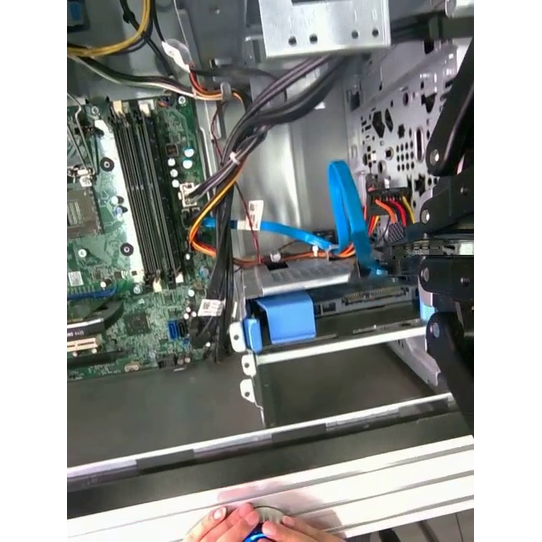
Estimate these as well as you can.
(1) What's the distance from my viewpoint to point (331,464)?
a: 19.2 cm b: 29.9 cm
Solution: a
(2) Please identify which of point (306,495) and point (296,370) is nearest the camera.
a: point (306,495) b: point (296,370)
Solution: b
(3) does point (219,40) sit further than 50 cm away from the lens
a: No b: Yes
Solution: a
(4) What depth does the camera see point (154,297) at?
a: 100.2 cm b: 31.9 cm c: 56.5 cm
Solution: b
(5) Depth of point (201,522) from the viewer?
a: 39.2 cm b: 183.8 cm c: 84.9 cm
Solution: a
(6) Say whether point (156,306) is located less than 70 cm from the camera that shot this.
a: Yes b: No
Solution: a
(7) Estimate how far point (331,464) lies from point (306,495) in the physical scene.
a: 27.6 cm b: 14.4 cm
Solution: a
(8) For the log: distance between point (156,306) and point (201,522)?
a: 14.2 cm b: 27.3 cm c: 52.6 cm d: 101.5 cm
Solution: b
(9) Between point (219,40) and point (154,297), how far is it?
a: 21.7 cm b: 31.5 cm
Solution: a
